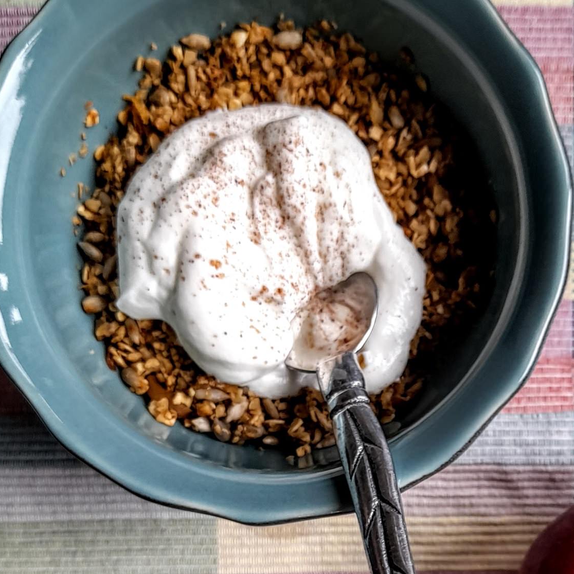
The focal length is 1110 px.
depth at the spoon bowl at [334, 322] - 28.3 cm.
the whipped cream distance from lens - 27.5 cm.
point-to-point distance point [67, 376]–the spoon bowl at [334, 322] - 6.7 cm.
point [67, 376] z distance from camera - 26.8 cm.
